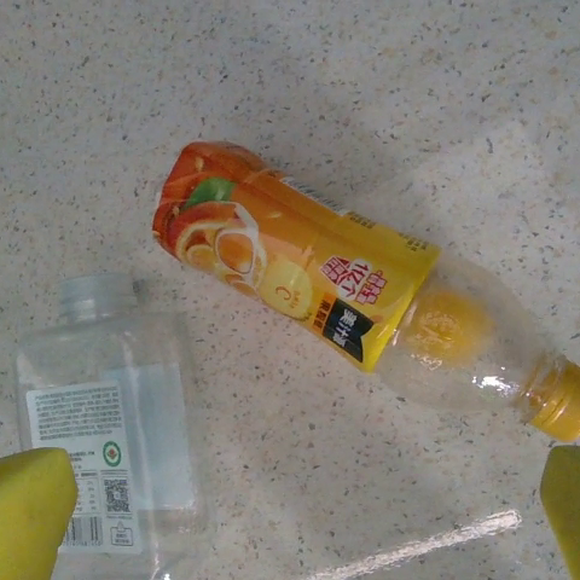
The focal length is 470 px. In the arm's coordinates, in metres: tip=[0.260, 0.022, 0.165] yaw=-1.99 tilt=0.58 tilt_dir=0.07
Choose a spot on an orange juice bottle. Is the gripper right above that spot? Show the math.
Orange juice bottle: pixel (419, 317)
Going straight down, the gripper lands at: (383, 388)
Gap right in the image ≈ 0.017 m
Gap up in the image ≈ 0.029 m
Image right, in the arm's axes = (cos(yaw), sin(yaw)) = (cos(-1.99), sin(-1.99)) = (-0.407, -0.913)
Image up, in the arm's axes = (-sin(yaw), cos(yaw)) = (0.913, -0.407)
Move = gap right × image right + gap up × image up = 0.017 × (-0.407, -0.913) + 0.029 × (0.913, -0.407) = (0.020, -0.027) m
Target = tip + move = (0.260, 0.022) + (0.020, -0.027) = (0.280, -0.005) m
Distance to move = √(0.020² + (-0.027)²) = 0.034 m
Lined up (within 0.02 m)? 0.034 ≥ 0.02, so no
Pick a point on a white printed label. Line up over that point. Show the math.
White printed label: pixel (77, 417)
Going straight down, the gripper lands at: (383, 388)
Gap right in the image ≈ -0.154 m
Gap up in the image ≈ -0.020 m
Image right, in the arm's axes = (cos(yaw), sin(yaw)) = (cos(-1.99), sin(-1.99)) = (-0.407, -0.913)
Image up, in the arm's axes = (-sin(yaw), cos(yaw)) = (0.913, -0.407)
Move = gap right × image right + gap up × image up = -0.154 × (-0.407, -0.913) + (-0.020) × (0.913, -0.407) = (0.044, 0.149) m
Target = tip + move = (0.260, 0.022) + (0.044, 0.149) = (0.304, 0.171) m
Distance to move = √(0.044² + 0.149²) = 0.155 m
Lined up before moving (within 0.02 m)? 0.155 ≥ 0.02, so no
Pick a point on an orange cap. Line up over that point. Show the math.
Orange cap: pixel (575, 392)
Going straight down, the gripper lands at: (383, 388)
Gap right in the image ≈ 0.072 m
Gap up in the image ≈ 0.000 m
Image right, in the arm's axes = (cos(yaw), sin(yaw)) = (cos(-1.99), sin(-1.99)) = (-0.407, -0.913)
Image up, in the arm's axes = (-sin(yaw), cos(yaw)) = (0.913, -0.407)
Move = gap right × image right + gap up × image up = 0.072 × (-0.407, -0.913) + 0.000 × (0.913, -0.407) = (-0.029, -0.066) m
Target = tip + move = (0.260, 0.022) + (-0.029, -0.066) = (0.231, -0.044) m
Distance to move = √((-0.029)² + (-0.066)²) = 0.072 m
Lined up before moving (within 0.02 m)? 0.072 ≥ 0.02, so no
